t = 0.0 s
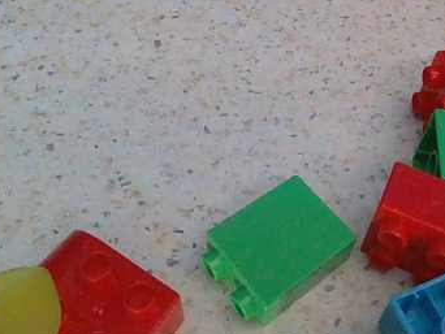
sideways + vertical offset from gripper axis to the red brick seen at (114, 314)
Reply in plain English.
Just 52 millimetres left and 38 millimetres down.
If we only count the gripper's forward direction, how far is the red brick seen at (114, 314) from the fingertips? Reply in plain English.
Still 28 millimetres.
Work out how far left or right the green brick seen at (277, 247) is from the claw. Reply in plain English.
9 millimetres left, roughly.
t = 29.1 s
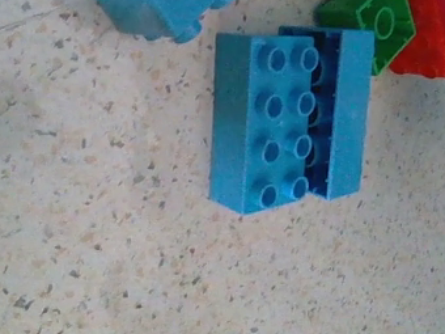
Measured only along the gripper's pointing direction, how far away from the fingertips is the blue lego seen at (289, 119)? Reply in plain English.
Around 96 millimetres to go.
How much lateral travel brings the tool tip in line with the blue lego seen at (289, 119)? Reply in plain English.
Best guess: 28 millimetres right.
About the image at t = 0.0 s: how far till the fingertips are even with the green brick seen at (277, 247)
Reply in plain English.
That'd be 55 millimetres.
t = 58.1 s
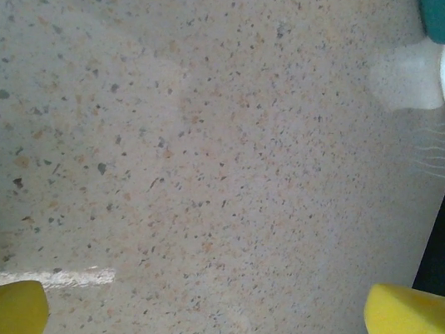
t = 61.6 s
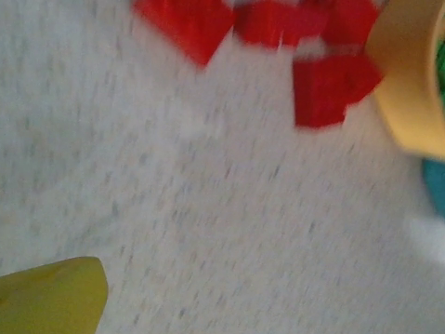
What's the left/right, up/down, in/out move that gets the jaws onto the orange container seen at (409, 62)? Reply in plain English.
88 millimetres right, 8 millimetres up and 188 millimetres forward in the hand's frame.
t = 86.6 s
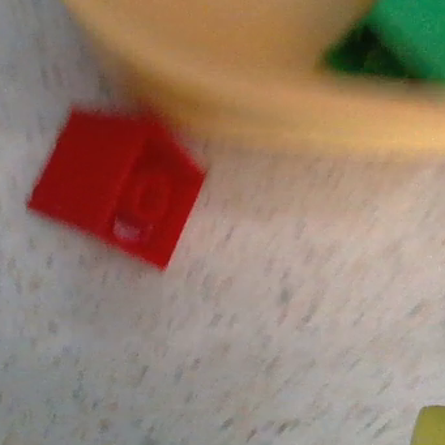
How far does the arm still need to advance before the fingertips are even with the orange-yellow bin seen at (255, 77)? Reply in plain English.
Close to 24 millimetres.
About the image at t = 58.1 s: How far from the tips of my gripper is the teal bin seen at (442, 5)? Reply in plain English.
That's about 318 millimetres.
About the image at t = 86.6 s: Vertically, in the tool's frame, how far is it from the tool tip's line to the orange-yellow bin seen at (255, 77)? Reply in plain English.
I'd say 59 millimetres up.
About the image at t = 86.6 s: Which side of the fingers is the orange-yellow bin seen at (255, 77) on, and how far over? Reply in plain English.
Approximately 12 millimetres right.
